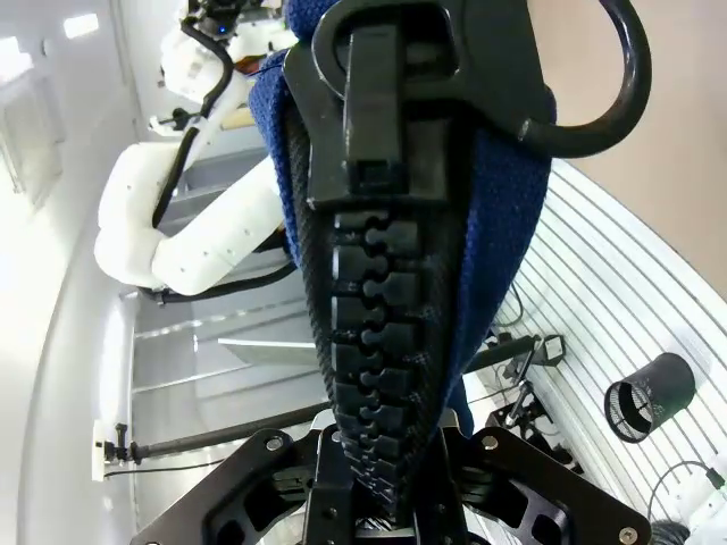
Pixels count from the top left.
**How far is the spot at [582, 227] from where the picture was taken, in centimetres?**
The camera is 51.0 centimetres from the spot at [582, 227].

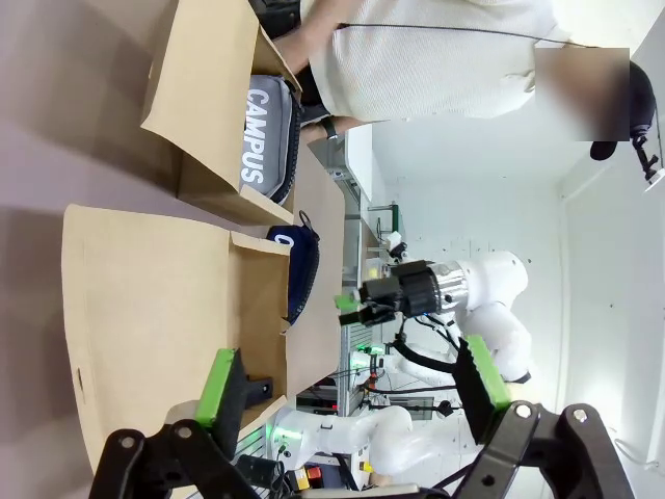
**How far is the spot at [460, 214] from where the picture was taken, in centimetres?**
The camera is 350.2 centimetres from the spot at [460, 214].

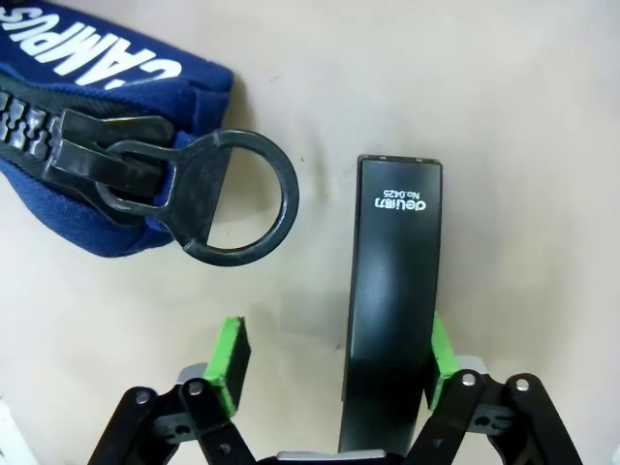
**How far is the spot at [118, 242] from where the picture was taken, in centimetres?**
The camera is 9.9 centimetres from the spot at [118, 242].

